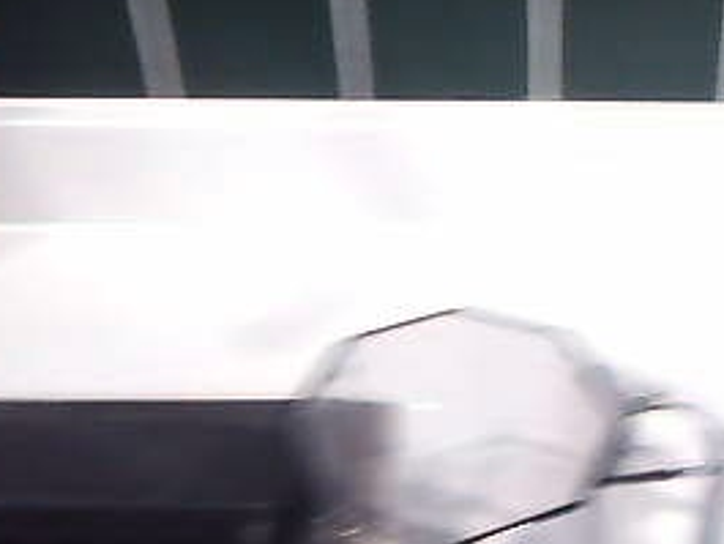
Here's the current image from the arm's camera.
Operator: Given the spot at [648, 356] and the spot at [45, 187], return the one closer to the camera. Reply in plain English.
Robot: In the comparison between the spot at [648, 356] and the spot at [45, 187], the closer to the camera is the spot at [648, 356].
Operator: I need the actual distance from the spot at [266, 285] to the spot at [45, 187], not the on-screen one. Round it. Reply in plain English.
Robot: The distance of the spot at [266, 285] from the spot at [45, 187] is about 10 cm.
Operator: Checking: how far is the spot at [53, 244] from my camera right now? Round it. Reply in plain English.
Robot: The range from the camera to the spot at [53, 244] is 54 cm.
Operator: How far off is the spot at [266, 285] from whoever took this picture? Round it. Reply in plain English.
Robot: The spot at [266, 285] is at a depth of 51 cm.
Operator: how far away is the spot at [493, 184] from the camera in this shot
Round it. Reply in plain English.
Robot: The spot at [493, 184] is at a depth of 52 cm.
